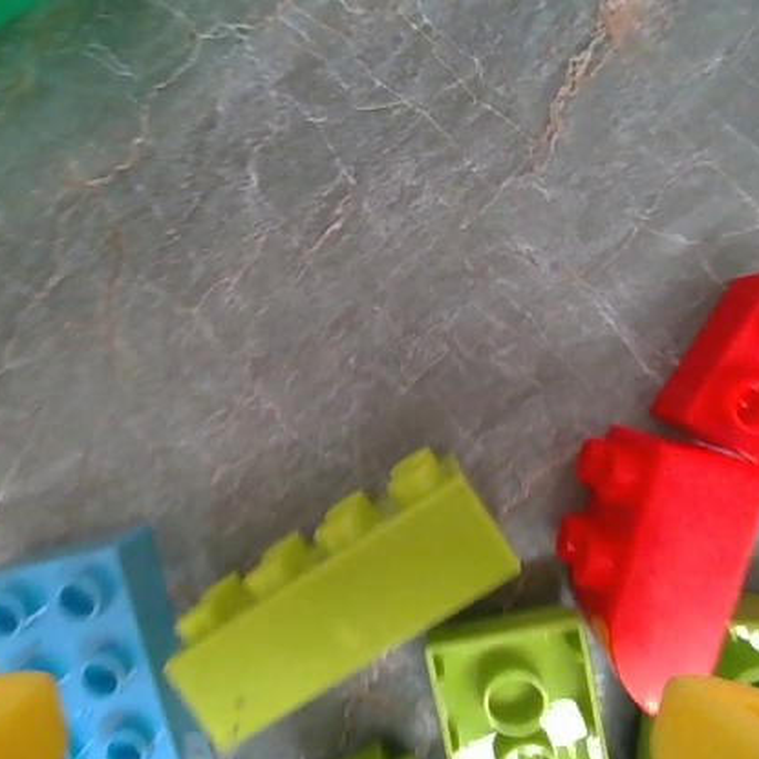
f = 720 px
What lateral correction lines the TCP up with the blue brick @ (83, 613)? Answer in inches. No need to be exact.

2 inches to the left.

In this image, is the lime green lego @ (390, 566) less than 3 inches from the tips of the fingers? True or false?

True

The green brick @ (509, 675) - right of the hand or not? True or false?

True

